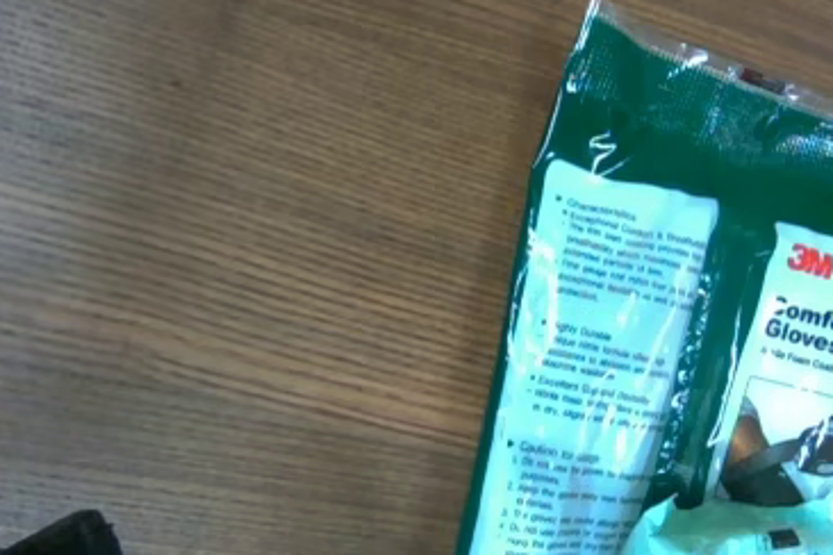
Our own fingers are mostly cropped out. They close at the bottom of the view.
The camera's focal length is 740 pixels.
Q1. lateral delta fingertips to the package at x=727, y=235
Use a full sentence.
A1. The left/right gap between the gripper fingers and the package at x=727, y=235 measures 6.2 cm to the right.

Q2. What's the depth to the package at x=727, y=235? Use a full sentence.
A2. In camera coordinates, the package at x=727, y=235 has a depth of 21.2 cm.

